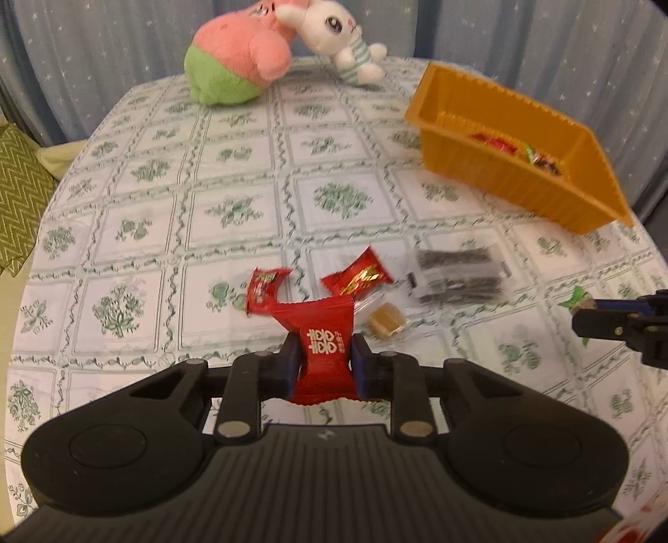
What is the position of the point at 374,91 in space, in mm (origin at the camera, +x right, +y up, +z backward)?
(75, 268, -426)

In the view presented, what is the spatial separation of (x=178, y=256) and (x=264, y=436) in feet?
0.701

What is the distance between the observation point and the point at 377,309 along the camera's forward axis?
0.668 ft

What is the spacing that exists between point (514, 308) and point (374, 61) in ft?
1.432

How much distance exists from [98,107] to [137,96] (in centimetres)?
51.3

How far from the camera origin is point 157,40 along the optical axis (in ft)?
1.835

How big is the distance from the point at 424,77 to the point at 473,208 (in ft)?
0.584

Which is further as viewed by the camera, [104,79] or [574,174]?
[104,79]

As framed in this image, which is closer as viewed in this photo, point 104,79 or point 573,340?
point 573,340

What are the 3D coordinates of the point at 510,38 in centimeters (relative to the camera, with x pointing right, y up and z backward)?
(48.5, 59.6, -54.7)

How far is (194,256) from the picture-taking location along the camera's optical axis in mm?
238

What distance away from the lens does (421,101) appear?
0.274 meters

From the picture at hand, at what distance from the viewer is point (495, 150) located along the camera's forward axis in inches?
9.17

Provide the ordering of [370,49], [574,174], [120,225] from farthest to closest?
[370,49] → [574,174] → [120,225]

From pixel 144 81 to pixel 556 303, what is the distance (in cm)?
99.9

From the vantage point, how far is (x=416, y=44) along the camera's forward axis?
606 millimetres

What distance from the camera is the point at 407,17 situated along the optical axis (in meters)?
0.486

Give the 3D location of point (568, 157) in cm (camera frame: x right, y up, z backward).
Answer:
(35.8, 15.8, -33.7)

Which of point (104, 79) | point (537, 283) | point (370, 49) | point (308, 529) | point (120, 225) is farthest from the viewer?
point (104, 79)

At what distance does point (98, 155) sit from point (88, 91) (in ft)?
2.296

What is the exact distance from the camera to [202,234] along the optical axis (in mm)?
252

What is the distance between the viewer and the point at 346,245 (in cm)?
25.0
